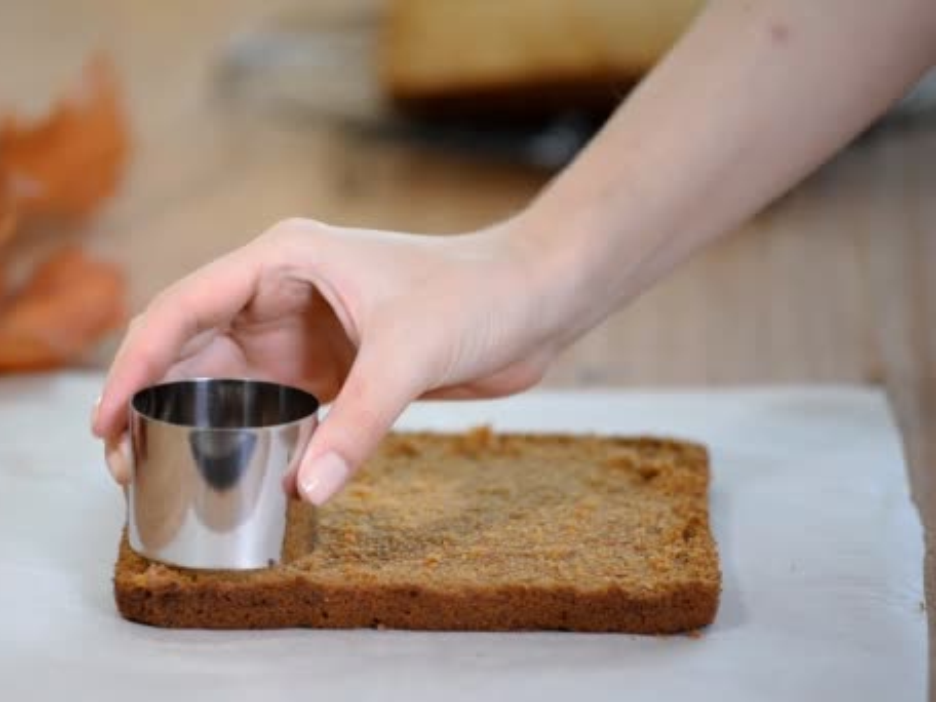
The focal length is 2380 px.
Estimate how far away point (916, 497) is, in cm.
73.9
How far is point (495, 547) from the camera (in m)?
0.673
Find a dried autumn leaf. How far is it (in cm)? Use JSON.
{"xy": [19, 327], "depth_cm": 89.0}
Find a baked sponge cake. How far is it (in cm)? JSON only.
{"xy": [475, 544], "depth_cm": 67.5}
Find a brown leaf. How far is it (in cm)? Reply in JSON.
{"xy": [58, 154], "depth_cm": 106.4}
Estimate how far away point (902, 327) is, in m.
0.890
